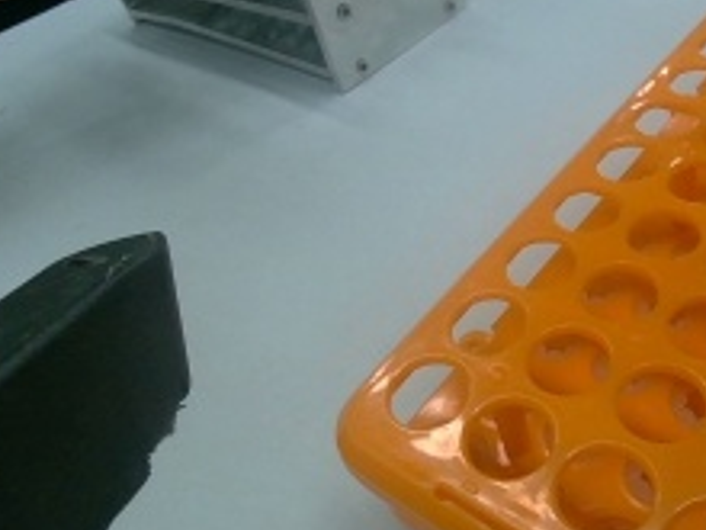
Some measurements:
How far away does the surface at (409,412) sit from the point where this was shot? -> ~16.5 centimetres.
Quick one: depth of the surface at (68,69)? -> ~50.7 centimetres.
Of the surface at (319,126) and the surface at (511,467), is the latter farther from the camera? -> Nope.
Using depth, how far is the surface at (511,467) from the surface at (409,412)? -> ~3.1 centimetres.
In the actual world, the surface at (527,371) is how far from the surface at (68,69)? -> ~45.0 centimetres.
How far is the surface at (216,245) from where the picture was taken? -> ~30.9 centimetres.
